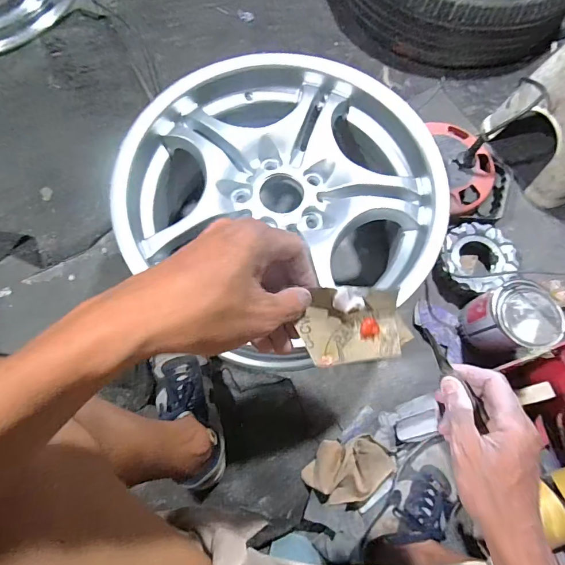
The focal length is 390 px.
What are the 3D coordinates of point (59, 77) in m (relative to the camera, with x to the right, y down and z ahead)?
(-0.493, -0.452, 0.871)

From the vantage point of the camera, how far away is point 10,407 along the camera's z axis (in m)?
0.17

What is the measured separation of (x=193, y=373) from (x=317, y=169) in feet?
1.21

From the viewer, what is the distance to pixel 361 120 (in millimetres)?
635

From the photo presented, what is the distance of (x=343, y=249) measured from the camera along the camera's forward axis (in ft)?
2.48

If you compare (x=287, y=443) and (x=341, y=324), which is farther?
(x=287, y=443)

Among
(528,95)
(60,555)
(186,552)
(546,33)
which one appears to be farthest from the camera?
(546,33)

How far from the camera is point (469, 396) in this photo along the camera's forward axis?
35.9 centimetres

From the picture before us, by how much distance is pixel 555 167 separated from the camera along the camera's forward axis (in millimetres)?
725

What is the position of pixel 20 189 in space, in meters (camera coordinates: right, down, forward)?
(-0.540, -0.192, 0.811)

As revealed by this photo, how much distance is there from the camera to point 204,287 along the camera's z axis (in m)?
0.20

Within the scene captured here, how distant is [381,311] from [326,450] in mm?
412

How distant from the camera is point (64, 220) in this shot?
0.78 m

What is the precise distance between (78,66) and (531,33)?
979mm

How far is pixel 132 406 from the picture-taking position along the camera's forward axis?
66.7 centimetres

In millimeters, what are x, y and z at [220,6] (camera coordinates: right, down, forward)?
(-151, -670, 955)

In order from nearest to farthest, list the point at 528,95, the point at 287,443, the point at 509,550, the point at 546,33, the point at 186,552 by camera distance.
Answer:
the point at 509,550, the point at 186,552, the point at 287,443, the point at 528,95, the point at 546,33

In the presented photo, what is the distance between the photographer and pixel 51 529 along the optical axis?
25.0cm

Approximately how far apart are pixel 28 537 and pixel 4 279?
2.122ft

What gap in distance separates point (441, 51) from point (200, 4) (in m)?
0.58

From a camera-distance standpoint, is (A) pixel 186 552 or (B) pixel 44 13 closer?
(A) pixel 186 552

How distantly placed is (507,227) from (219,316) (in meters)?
0.78
